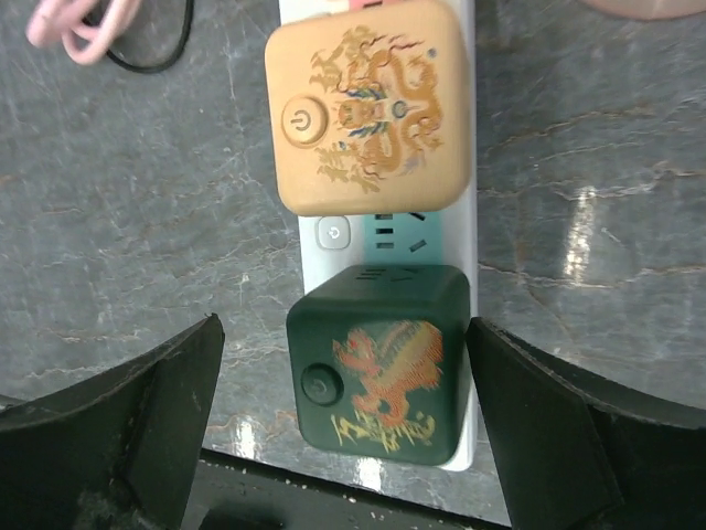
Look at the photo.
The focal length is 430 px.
Question: Is the point at (260, 268) or the point at (361, 346) the nearer one?
Answer: the point at (361, 346)

Question: What's the as-the-crow-flies distance from the point at (374, 210) to the point at (361, 346) (millimetres)?
Answer: 43 mm

Question: Estimate the camera's range to the point at (374, 210). (in millimetres)
Answer: 127 mm

Question: Estimate, in the real 3D scene, the distance from the point at (599, 506) to the point at (437, 247). (in millimetres)
Answer: 119 mm

Question: What's the distance from my viewpoint to the point at (437, 247) (millimetres)?
Answer: 180 mm

Question: what is distance between the point at (260, 268) and the point at (581, 222)
(in millimetres)
Answer: 165 mm

Question: How far away from the viewer does the point at (221, 243) sit (millimetres)?
Answer: 253 mm

Question: For this image, determine the depth of the point at (599, 506). (in millimetres)
Answer: 71 mm

